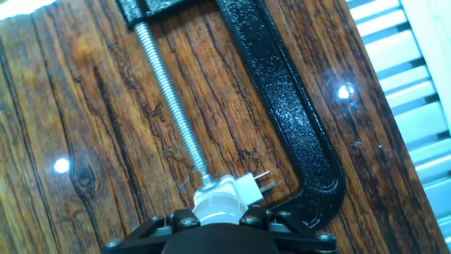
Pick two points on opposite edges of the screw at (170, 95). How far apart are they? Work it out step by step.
Actual span ~ 17.1 cm
Endpoints: (139, 23), (208, 183)
Apparent span = sqrt((208 - 139)**2 + (183 - 23)**2) = 174 px
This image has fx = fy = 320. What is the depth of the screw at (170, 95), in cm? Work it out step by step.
Depth = focal length * actual span / apparent span = 320 * 17.1 / 174 = 31.4 cm
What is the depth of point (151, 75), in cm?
33.6
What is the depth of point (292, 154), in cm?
31.7
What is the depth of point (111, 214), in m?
0.336
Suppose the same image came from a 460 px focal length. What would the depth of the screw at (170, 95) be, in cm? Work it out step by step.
Depth = focal length * actual span / apparent span = 460 * 17.1 / 174 = 45.2 cm
